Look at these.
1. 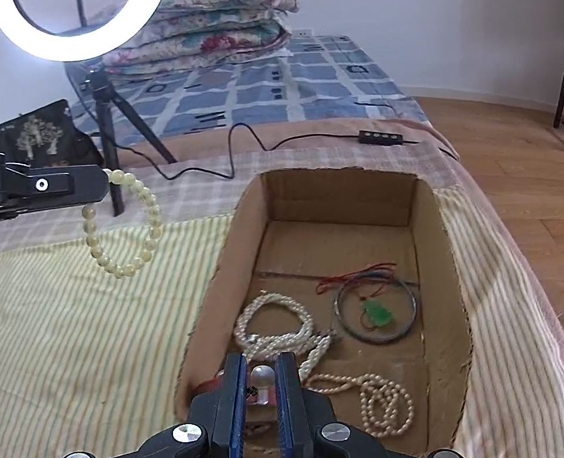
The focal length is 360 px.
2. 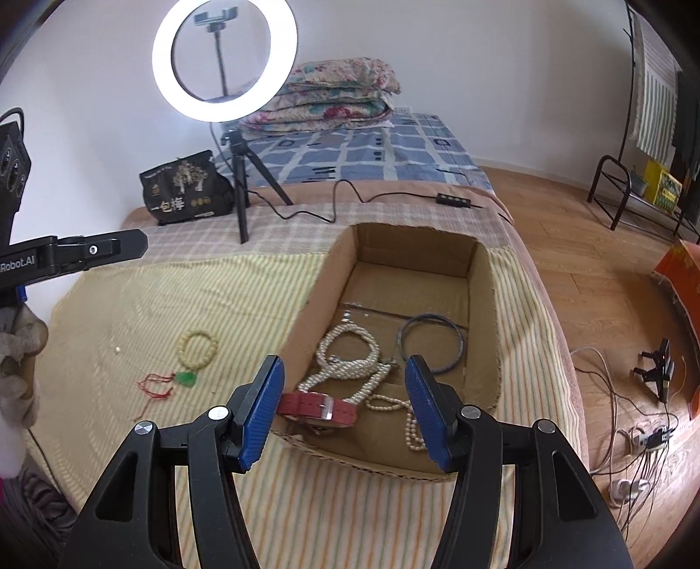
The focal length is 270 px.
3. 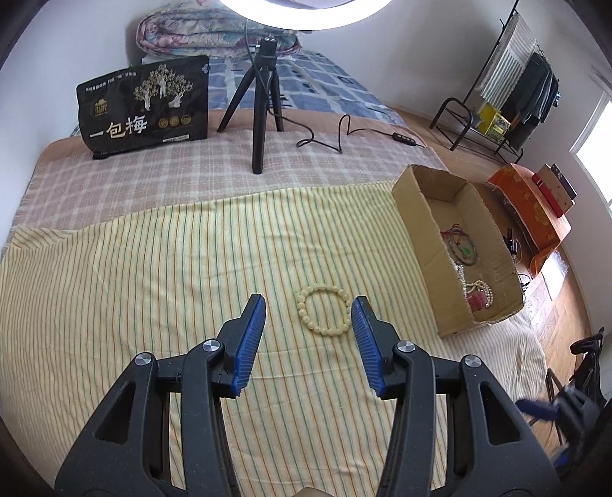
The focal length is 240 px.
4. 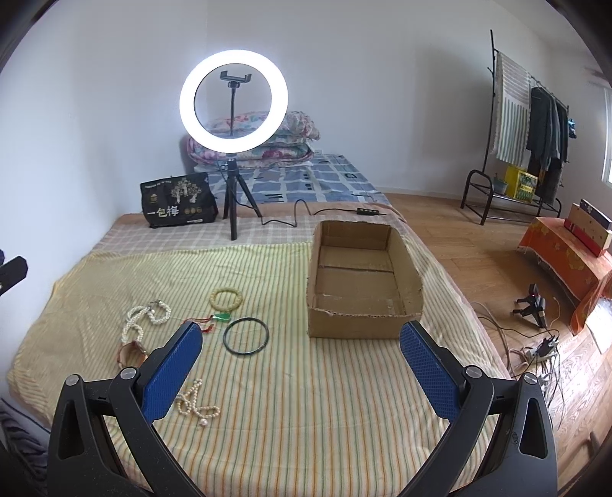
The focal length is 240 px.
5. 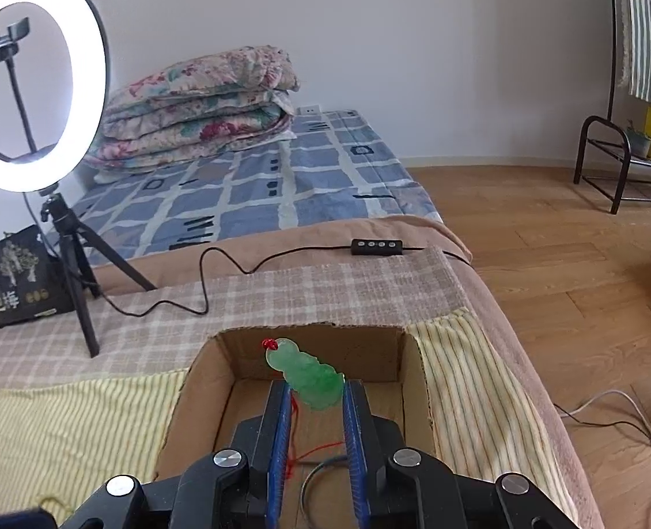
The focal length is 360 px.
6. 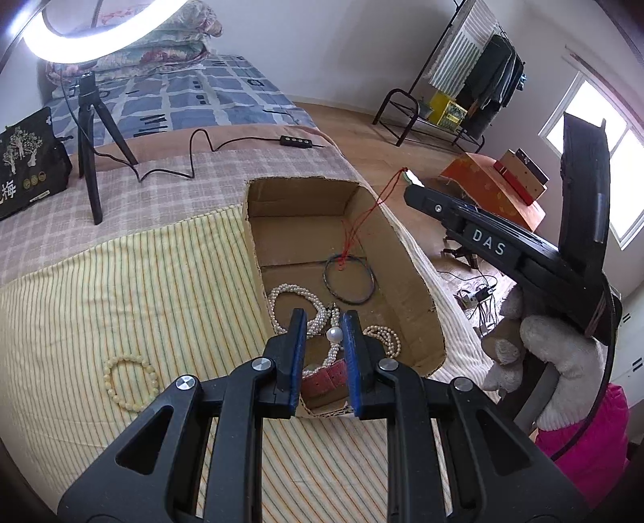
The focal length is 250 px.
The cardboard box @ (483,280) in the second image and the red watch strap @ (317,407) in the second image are eight inches apart.
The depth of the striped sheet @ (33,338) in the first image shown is eleven inches.
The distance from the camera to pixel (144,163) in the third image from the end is thirty-two inches.
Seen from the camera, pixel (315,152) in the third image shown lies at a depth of fifteen inches.
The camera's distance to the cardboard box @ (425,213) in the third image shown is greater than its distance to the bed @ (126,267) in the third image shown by three inches.
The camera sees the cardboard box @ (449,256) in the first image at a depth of ten inches.
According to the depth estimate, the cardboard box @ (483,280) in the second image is ten inches from the camera.
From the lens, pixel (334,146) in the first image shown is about twenty-one inches away.
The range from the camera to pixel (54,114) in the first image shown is eighteen inches.
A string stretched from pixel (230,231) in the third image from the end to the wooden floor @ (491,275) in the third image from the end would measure forty-nine inches.
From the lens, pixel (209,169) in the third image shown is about twelve inches away.
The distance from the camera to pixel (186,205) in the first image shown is seventeen inches.
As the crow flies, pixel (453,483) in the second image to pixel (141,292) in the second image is twenty-one inches.
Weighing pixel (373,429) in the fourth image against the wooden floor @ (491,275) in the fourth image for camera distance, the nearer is pixel (373,429) in the fourth image.
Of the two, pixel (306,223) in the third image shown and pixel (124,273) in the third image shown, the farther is pixel (306,223) in the third image shown.
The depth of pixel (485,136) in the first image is fifty inches.
